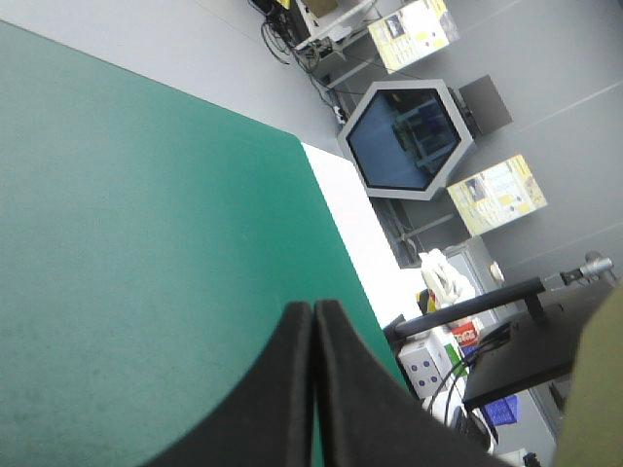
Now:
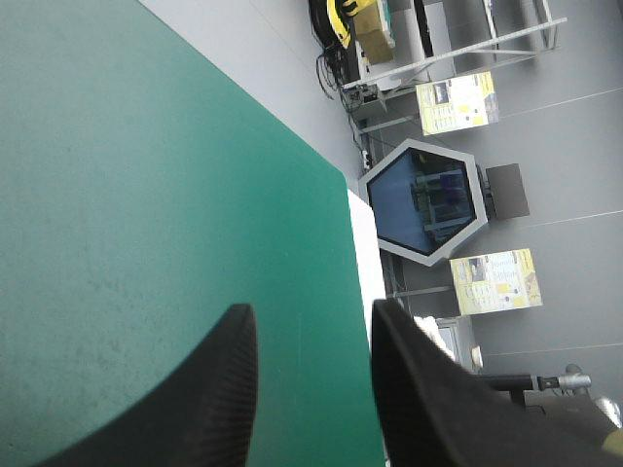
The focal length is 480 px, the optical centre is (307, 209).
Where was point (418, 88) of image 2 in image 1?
[370, 28]
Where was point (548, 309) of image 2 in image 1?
[554, 207]
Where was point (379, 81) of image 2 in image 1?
[330, 32]
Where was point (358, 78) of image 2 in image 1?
[308, 35]
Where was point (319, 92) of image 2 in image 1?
[273, 61]
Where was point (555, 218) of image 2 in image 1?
[539, 117]
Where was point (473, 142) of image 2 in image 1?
[439, 66]
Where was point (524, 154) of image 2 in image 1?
[492, 62]
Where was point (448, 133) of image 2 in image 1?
[412, 65]
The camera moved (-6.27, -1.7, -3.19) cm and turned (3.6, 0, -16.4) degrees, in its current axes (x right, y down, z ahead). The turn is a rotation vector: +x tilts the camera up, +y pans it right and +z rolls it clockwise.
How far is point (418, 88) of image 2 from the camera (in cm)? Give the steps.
Match in image 1: (370, 28)
Lens distortion: small
Corrected for the turn = (370, 28) rotated by (-3.6, 0, 16.4) degrees = (412, 86)
Parallax in x = 412 - 418 = -6 px, too small to triangulate
Estimated depth ~ 454.5 cm
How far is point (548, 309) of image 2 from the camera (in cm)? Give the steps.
Match in image 1: (554, 207)
Lens distortion: small
Corrected for the turn = (554, 207) rotated by (-3.6, 0, 16.4) degrees = (542, 307)
Parallax in x = 542 - 548 = -6 px, too small to triangulate
Estimated depth ~ 386.2 cm
